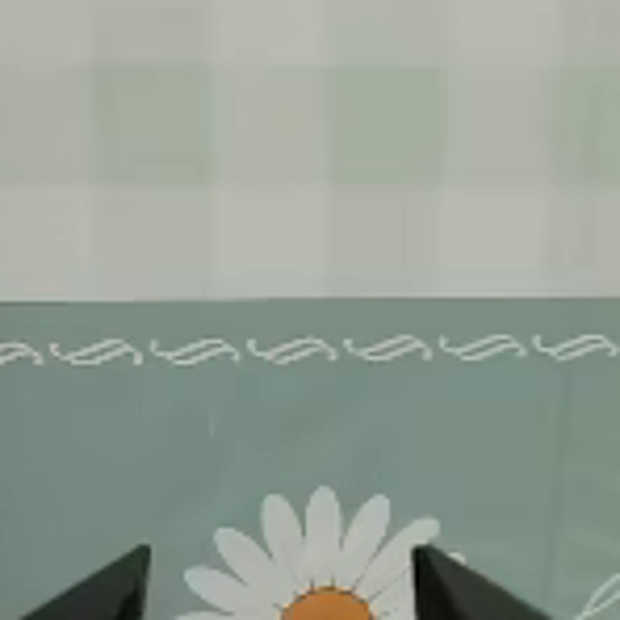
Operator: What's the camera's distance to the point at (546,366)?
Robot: Approximately 36.5 cm
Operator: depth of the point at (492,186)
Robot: Approximately 35.2 cm
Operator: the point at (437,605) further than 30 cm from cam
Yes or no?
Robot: No
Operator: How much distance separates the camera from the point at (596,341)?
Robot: Approximately 36.6 cm
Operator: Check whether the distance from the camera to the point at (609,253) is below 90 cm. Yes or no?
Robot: Yes
